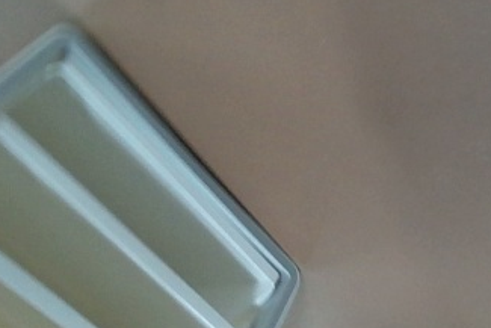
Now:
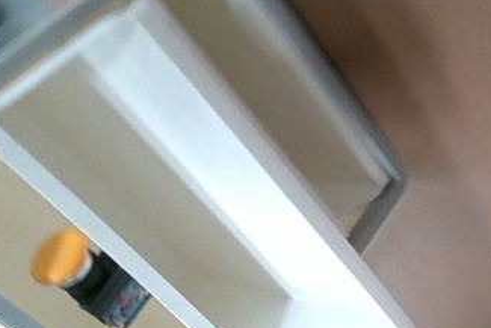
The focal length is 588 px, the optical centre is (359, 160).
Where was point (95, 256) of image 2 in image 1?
out of view
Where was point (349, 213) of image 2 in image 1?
[242, 317]
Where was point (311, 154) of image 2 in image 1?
[195, 261]
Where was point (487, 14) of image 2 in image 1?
[356, 112]
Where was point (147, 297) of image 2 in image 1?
out of view
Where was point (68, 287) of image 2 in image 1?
out of view
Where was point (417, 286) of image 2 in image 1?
out of view
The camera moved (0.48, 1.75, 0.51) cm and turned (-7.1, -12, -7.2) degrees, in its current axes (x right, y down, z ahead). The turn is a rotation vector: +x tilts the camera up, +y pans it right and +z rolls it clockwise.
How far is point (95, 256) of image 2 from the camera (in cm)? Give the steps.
Match in image 1: out of view, so can't triangulate
Depth by eye ≈ 37.3 cm
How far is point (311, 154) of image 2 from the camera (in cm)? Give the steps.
Match in image 1: (195, 261)
Lens distortion: small
Without the rotation = (195, 261) rotated by (7.1, 12, 7.2) degrees = (317, 172)
Shift in y = 172 - 154 = 18 px
Pixels from centre = 172 - 160 = 12 px
Depth = (focal length * move down - pixels from centre * move ahead) / shift = (588 * 1.75 - 12 * 0.51) / 18 = (1029 - 6.12) / 18 = 1022.88 / 18 = 56.8 cm
